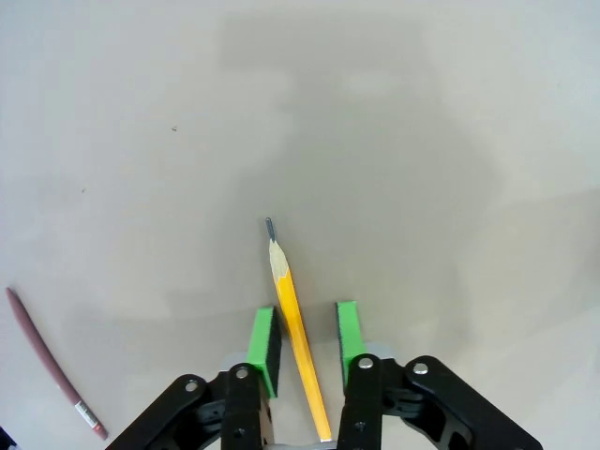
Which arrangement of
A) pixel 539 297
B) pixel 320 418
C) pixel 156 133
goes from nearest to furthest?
pixel 156 133 → pixel 539 297 → pixel 320 418

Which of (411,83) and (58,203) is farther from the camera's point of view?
(58,203)

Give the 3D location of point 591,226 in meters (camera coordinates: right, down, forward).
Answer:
(0.155, -0.004, 0.136)

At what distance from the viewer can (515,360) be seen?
0.554 ft

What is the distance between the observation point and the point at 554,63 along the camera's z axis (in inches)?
4.30

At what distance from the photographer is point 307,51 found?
11.7cm

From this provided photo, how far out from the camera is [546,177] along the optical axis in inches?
5.08

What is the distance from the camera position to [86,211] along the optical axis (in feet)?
0.472

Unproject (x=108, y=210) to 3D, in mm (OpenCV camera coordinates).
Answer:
(-93, -11, 143)

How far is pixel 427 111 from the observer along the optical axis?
4.84 inches

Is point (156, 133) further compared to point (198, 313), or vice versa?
point (198, 313)

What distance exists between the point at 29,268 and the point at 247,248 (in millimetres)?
144

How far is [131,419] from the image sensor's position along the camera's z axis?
201mm

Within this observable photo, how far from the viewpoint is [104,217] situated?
145 millimetres

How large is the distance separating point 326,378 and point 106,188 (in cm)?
14.9

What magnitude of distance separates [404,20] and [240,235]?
0.371 feet

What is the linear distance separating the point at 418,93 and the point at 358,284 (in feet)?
0.285

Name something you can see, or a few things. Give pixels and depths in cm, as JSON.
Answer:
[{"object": "pencil", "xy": [295, 329], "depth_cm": 15.5}]
